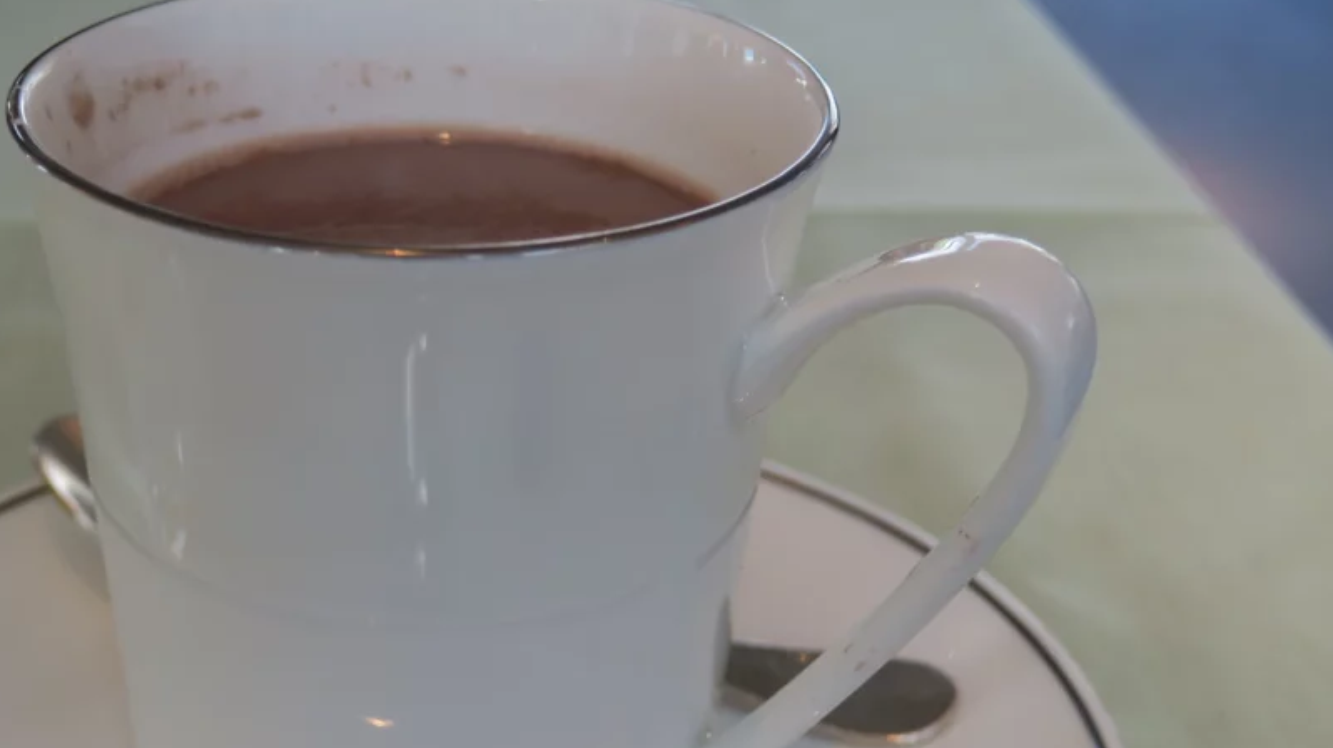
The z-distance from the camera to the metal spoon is 28 cm.
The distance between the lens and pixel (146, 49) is 25 cm.
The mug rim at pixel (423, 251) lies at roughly 19 cm from the camera.
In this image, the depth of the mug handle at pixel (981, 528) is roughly 22 cm.
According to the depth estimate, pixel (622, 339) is 21 cm from the camera.
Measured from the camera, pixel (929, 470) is 34 cm away.
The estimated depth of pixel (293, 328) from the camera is 20 cm.
